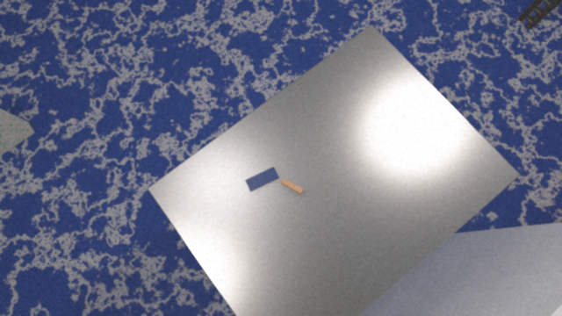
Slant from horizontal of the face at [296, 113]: 0°
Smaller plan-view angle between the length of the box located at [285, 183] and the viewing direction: 56°
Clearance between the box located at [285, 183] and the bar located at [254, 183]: 11 mm
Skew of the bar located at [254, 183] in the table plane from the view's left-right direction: 26°
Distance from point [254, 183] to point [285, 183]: 75 mm
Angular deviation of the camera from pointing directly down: 15°
